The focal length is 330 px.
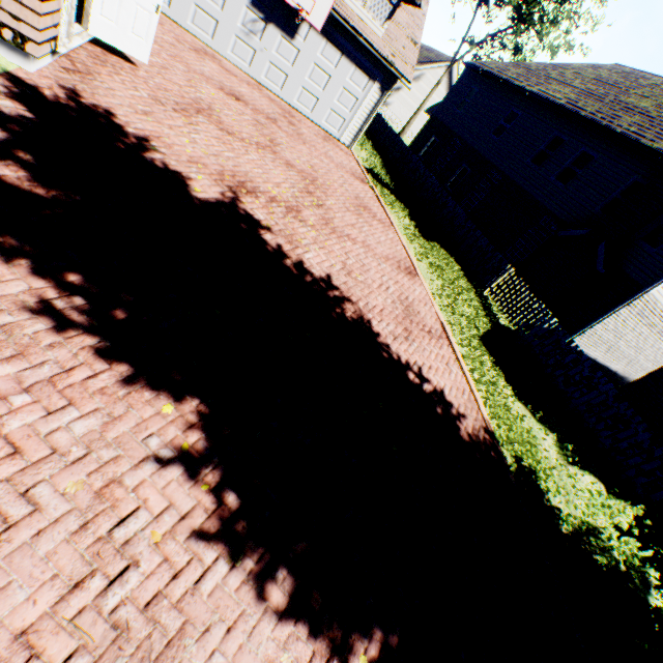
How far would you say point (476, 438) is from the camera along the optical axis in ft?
22.9

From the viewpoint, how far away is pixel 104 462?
10.0 ft

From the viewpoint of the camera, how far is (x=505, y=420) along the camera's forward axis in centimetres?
826

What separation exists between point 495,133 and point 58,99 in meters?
23.9

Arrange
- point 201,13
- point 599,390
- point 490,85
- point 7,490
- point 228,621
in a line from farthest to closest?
point 490,85 > point 201,13 > point 599,390 > point 228,621 > point 7,490

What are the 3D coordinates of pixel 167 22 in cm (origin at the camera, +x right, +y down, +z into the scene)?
(-563, -1060, 1136)

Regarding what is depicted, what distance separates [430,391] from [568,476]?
4.53 m

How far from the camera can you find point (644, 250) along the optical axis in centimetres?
1194

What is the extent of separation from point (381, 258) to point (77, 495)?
831cm

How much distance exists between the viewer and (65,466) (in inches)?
113

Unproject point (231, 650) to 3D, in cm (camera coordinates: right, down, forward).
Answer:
(-87, 276, 288)

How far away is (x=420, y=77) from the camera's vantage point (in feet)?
147

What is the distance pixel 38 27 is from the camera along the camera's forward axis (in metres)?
4.86

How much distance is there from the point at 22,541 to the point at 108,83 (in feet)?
25.7

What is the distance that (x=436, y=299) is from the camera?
10.2 metres

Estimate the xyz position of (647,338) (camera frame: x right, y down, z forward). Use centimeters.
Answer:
(1340, 29, 1403)

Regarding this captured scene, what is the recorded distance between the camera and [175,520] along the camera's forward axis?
313cm

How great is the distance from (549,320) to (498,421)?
510cm

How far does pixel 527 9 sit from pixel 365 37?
3425 cm

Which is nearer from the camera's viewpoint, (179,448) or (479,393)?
(179,448)

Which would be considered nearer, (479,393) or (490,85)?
(479,393)

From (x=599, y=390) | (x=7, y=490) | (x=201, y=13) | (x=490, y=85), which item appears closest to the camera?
(x=7, y=490)

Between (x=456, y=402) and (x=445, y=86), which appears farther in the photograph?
(x=445, y=86)
